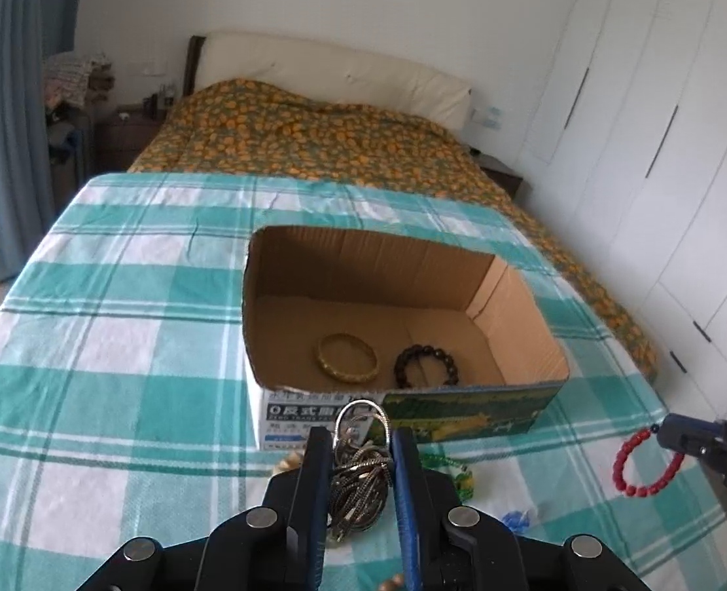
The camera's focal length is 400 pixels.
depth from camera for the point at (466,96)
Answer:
235.2 centimeters
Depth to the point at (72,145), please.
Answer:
163.1 centimeters
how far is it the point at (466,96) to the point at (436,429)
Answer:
254.3 centimeters
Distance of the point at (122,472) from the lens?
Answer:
24.6 centimeters
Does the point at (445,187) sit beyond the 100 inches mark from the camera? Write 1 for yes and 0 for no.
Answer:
0
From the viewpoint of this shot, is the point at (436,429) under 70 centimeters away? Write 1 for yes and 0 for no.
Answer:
1
